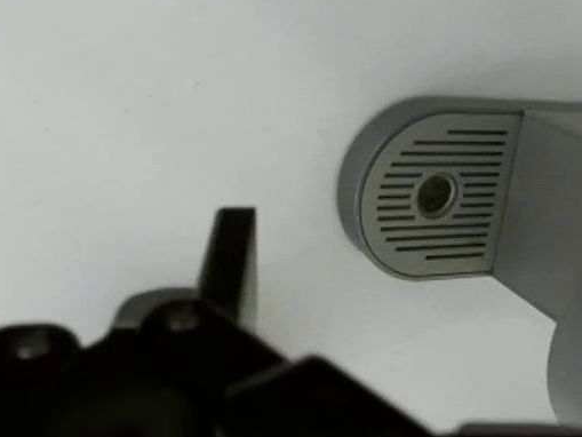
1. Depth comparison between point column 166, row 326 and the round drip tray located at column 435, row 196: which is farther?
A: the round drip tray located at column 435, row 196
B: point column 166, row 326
A
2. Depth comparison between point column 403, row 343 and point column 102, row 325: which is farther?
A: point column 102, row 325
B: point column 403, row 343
B
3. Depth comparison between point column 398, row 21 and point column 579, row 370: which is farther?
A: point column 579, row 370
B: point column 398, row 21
B
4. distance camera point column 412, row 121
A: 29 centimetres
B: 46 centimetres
B
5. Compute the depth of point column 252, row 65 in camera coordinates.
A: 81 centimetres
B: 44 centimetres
B
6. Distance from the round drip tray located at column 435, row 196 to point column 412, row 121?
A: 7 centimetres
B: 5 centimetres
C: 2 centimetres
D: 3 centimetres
B
